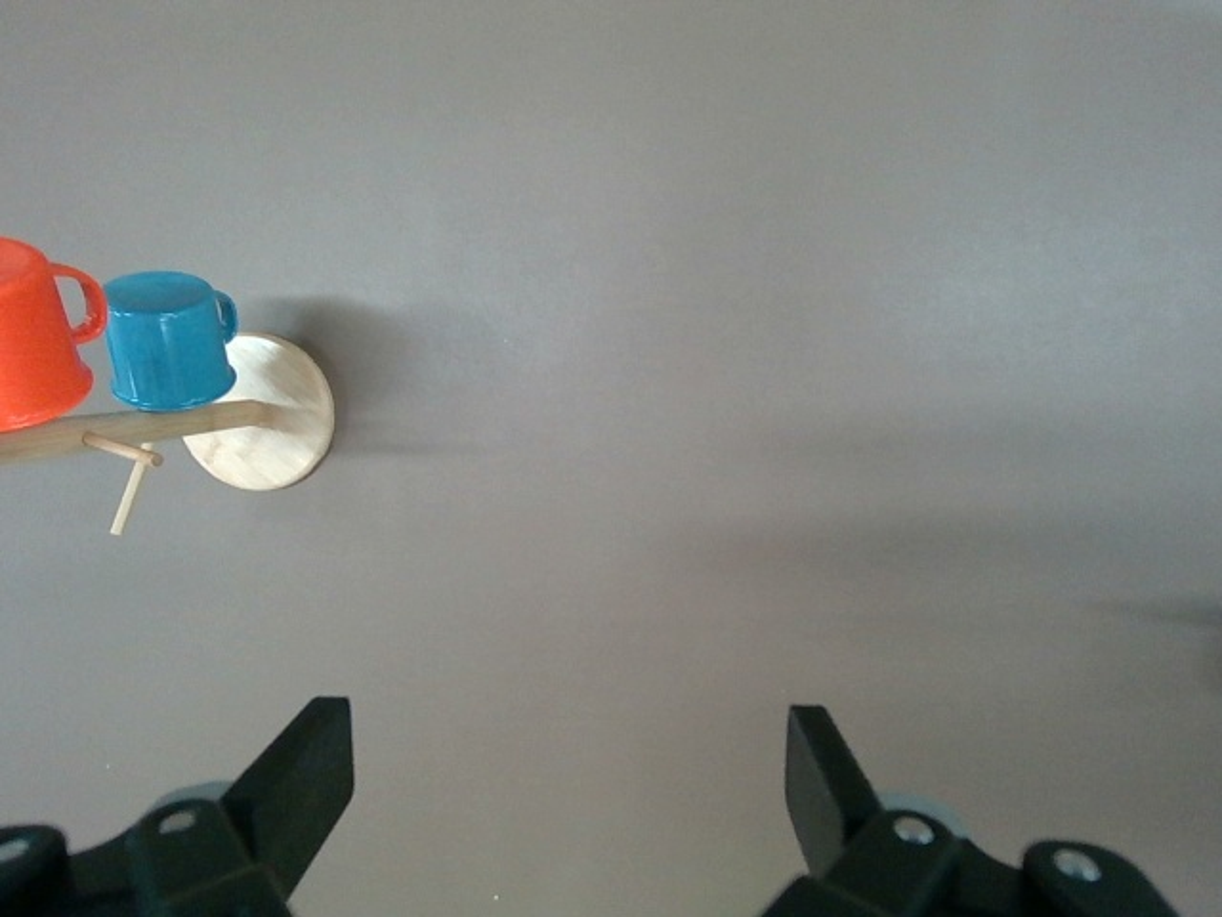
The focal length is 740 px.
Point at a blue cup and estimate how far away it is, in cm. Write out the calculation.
Position in the image: (172, 325)
Edges: (169, 272), (169, 409)
Size in the image = 409 - 272 = 137 px
True size: about 9.0 cm
Distance from the camera = focal length * true size / size in the image = 740 * 9.0 / 137 = 48.6 cm
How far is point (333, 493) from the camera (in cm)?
62.3
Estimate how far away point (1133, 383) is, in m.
0.582
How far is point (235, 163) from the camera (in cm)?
58.8
